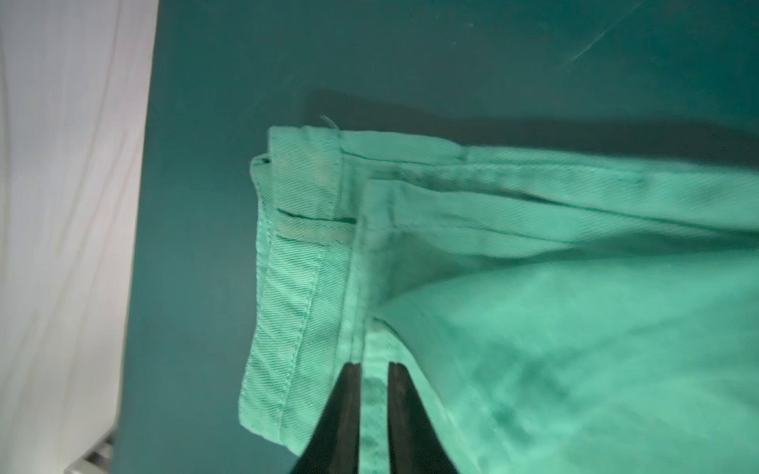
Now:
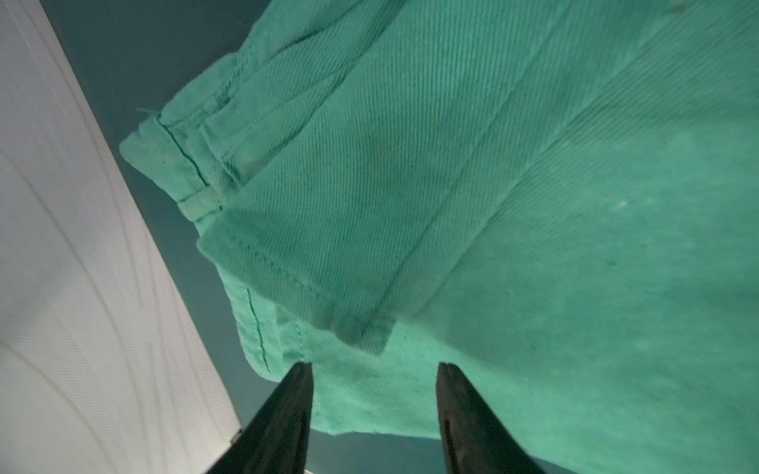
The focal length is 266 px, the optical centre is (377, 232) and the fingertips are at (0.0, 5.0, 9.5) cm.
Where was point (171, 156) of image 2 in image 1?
[326, 178]
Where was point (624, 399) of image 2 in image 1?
out of view
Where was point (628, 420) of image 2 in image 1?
out of view
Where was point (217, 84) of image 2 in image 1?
[429, 159]
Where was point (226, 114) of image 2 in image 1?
[437, 197]
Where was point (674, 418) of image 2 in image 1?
out of view
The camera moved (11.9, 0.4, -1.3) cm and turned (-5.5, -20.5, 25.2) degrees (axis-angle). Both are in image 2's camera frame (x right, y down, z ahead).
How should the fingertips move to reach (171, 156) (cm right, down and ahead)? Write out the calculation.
In image 1: (326, 178)
Lens distortion: small
Without the rotation = (326, 178) rotated by (5.5, 20.5, -25.2) degrees = (395, 159)
Shift in x = 395 - 171 = 224 px
Pixels from centre = 395 - 377 = 18 px
Depth = (focal length * move right - pixels from centre * move ahead) / shift = (266 * 11.9 - 18 * (-1.3)) / 224 = (3165.4 - (-23.4)) / 224 = 3188.8 / 224 = 14.2 cm
Right of the camera: about -11.0 cm
Down from the camera: about -3.8 cm
From the fingertips = (right, down, depth) - fingertips = (-11.0, -3.8, 14.2) - (0.0, 5.0, 9.5) = (-11.0, -8.8, 4.7) cm
Between the fingers? no
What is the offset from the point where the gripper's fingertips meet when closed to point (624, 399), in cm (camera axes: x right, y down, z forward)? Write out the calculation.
In image 1: out of view, so can't triangulate
Depth: about 9.0 cm
Right of the camera: about 8.4 cm
Down from the camera: about 5.3 cm
From the fingertips = (right, down, depth) - fingertips = (8.4, 5.3, 9.0) - (0.0, 5.0, 9.5) = (8.4, 0.3, -0.5) cm
Between the fingers? no
